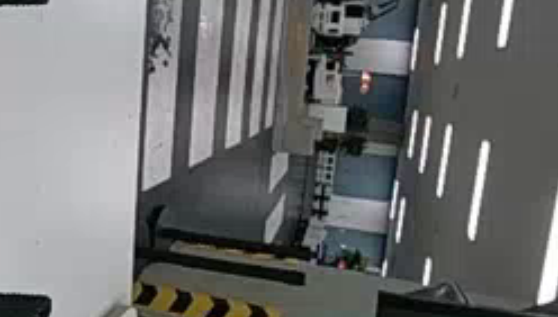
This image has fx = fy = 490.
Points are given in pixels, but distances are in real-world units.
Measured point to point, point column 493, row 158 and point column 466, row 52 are 8.9 ft apart.
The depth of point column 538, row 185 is 14.7 ft.
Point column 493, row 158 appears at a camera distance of 19.3 ft.
